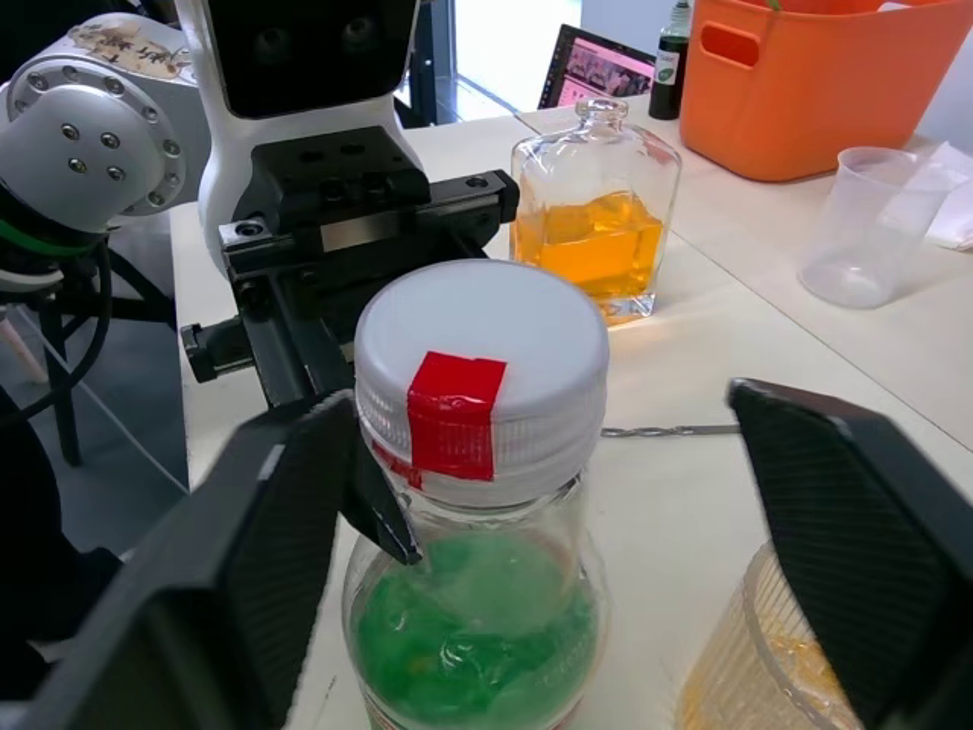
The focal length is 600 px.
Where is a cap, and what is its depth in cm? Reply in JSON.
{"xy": [479, 374], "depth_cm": 7.0}
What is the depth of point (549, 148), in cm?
34.7
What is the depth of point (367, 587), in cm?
13.0
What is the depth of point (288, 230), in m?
0.132
